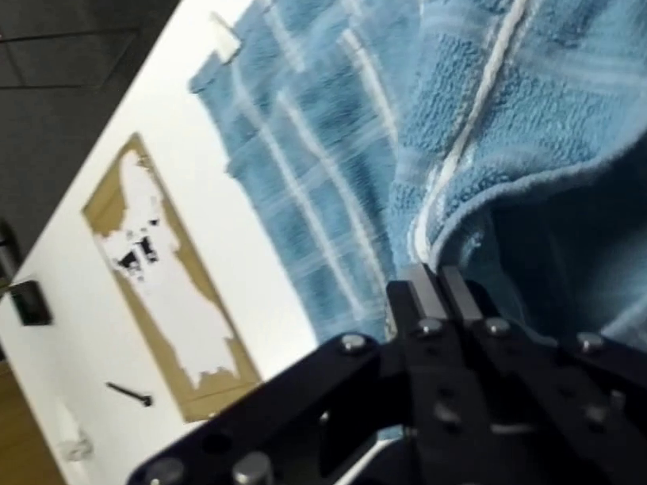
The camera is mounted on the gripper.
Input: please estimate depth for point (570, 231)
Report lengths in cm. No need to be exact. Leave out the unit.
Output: 22
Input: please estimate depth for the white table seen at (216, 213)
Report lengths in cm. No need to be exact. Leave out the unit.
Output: 48
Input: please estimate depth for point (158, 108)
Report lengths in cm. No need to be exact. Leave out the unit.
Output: 49
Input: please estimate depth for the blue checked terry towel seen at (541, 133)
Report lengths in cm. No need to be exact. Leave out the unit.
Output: 18
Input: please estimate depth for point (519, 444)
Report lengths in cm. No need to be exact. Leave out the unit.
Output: 9
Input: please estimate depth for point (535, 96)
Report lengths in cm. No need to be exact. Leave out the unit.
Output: 18
